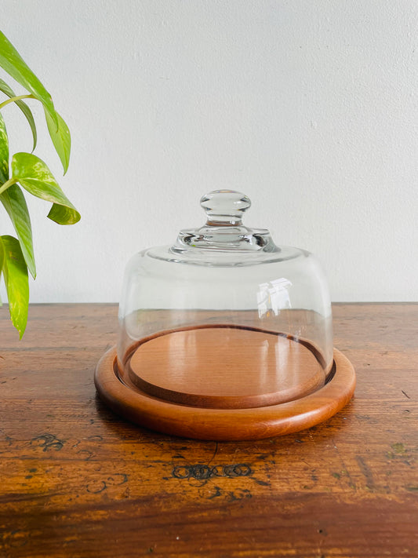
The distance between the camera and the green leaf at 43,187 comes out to 20.4 inches.
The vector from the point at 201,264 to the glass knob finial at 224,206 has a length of 2.8 inches.
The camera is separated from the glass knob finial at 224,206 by 26.3 inches.
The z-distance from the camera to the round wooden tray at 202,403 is 23.5 inches.
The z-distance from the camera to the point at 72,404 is 25.1 inches.
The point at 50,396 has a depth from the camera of 25.6 inches.
